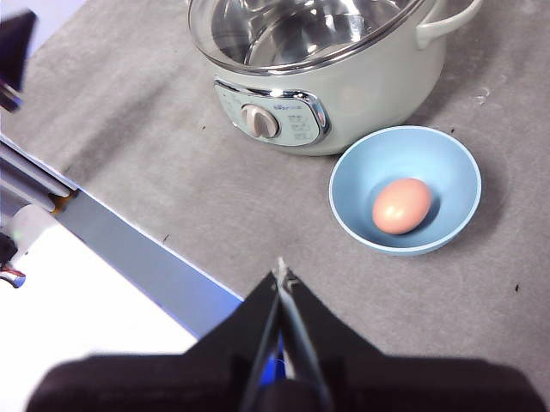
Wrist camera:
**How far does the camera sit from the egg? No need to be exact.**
13 in

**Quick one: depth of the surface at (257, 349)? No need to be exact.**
3 in

